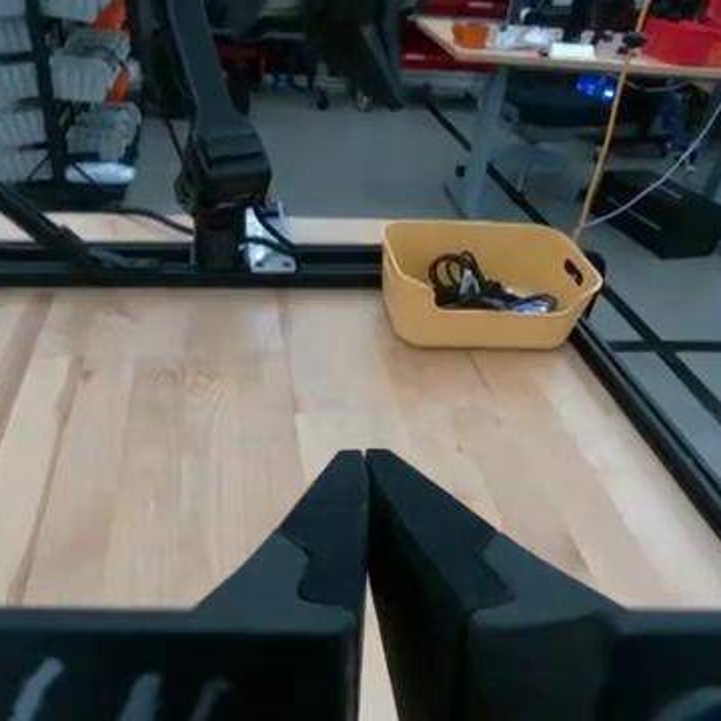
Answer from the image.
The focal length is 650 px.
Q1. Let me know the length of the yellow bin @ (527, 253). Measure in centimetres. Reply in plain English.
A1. The estimate for the length of the yellow bin @ (527, 253) is 20.9 cm.

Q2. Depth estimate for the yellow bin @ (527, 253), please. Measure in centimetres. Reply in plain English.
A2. The camera's distance to the yellow bin @ (527, 253) comes out to 69.8 cm.

